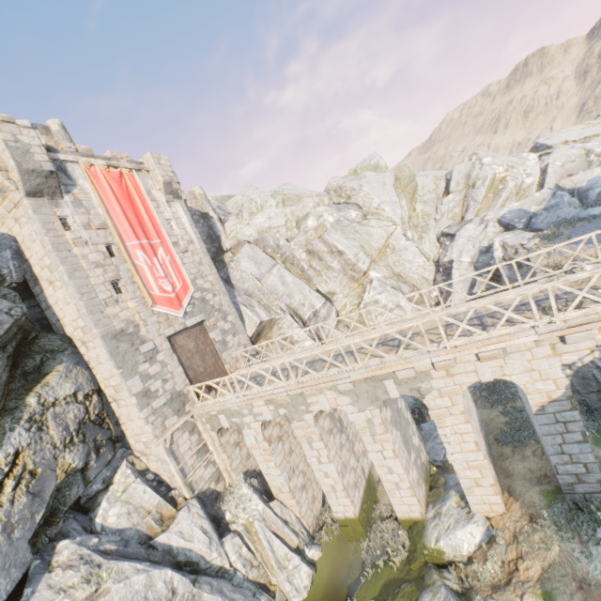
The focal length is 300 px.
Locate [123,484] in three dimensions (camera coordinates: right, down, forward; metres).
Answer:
(-7.75, 8.03, 13.15)

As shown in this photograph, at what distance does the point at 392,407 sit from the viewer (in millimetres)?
13383

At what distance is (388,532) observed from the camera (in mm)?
13625

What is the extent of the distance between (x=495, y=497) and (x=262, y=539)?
32.6 feet

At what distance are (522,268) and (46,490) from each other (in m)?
24.2

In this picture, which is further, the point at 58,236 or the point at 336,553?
the point at 336,553

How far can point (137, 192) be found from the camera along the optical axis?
1733cm

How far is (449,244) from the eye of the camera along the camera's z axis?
25547 millimetres

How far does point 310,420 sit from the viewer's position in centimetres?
1316

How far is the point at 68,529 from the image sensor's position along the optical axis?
1104cm

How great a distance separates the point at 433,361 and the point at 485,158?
84.6 ft

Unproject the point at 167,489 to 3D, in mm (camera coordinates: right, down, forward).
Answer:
(-6229, 8870, 14086)

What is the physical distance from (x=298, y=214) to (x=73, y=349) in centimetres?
2215

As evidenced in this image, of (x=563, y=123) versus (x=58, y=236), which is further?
(x=563, y=123)

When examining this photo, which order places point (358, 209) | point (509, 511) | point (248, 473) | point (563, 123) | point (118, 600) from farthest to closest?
point (563, 123) → point (358, 209) → point (248, 473) → point (509, 511) → point (118, 600)

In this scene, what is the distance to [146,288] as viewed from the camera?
1579 cm

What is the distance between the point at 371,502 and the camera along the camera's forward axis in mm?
15211

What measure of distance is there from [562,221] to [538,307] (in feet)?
46.9

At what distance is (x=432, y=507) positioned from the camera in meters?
12.6

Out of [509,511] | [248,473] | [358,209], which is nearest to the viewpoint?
[509,511]

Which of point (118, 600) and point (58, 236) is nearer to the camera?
point (118, 600)

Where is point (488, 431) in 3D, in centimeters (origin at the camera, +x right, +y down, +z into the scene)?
(932, 648, 1488)

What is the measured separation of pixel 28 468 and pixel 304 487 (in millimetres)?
11825
